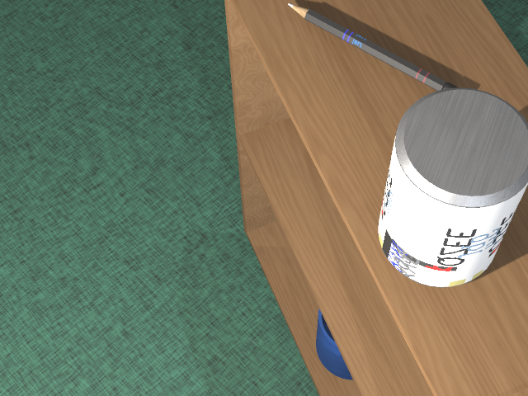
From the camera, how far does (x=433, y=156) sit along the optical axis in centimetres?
47.5

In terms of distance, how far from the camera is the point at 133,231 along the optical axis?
40.75 inches

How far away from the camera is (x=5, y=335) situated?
3.208 ft

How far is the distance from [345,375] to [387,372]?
19.8 cm

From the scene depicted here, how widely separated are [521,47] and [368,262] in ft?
2.22

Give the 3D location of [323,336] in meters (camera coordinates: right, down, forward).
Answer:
(0.058, 0.133, 0.883)

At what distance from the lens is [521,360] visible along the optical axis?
534 millimetres

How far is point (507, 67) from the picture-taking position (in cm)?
63.7

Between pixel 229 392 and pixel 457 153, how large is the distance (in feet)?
1.76

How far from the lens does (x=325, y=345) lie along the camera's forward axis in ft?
2.94

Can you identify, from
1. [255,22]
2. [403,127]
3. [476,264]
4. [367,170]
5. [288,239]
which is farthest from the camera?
[288,239]

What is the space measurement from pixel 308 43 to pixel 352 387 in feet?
1.38

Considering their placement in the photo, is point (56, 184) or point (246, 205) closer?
point (246, 205)

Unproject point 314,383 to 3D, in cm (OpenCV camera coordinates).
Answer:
(5.2, 19.0, 94.0)

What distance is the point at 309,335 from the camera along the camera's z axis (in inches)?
37.92

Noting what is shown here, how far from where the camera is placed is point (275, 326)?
97.7 cm

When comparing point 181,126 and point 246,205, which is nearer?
point 246,205
